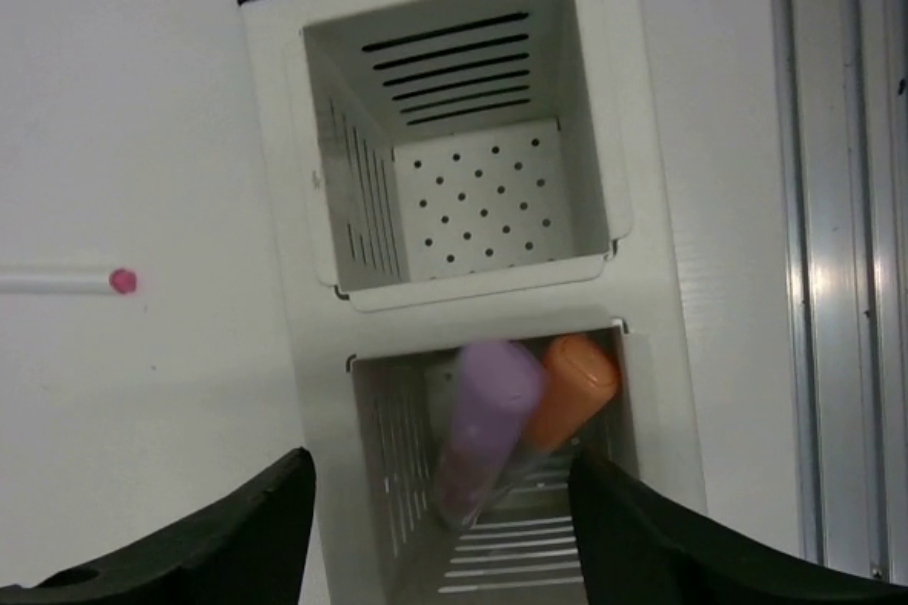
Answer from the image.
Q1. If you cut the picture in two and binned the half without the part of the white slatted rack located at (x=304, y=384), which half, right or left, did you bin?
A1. right

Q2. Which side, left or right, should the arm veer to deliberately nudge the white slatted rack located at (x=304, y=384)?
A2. left

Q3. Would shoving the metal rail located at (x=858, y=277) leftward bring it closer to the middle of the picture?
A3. yes

